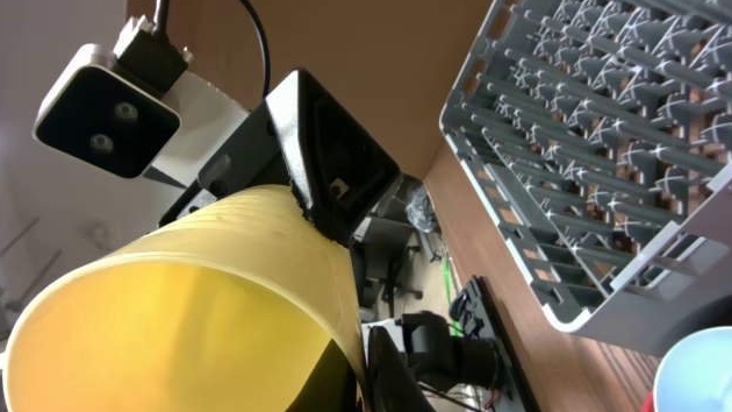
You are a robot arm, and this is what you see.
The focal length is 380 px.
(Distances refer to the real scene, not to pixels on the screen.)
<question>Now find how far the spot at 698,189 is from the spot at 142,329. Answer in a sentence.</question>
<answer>A straight line from the spot at 142,329 to the spot at 698,189 would be 43.5 cm long.</answer>
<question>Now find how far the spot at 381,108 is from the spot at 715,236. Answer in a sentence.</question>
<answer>A straight line from the spot at 715,236 to the spot at 381,108 would be 66.9 cm long.</answer>
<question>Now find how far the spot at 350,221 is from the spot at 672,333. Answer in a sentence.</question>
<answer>A straight line from the spot at 672,333 to the spot at 350,221 would be 34.4 cm long.</answer>
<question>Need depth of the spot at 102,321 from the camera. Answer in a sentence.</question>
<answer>Seen from the camera, the spot at 102,321 lies at a depth of 9.4 cm.</answer>
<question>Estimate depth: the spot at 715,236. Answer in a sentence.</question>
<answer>The distance between the lens and the spot at 715,236 is 26.3 cm.</answer>
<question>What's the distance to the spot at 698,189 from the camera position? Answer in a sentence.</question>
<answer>From where the picture was taken, the spot at 698,189 is about 34.0 cm away.</answer>
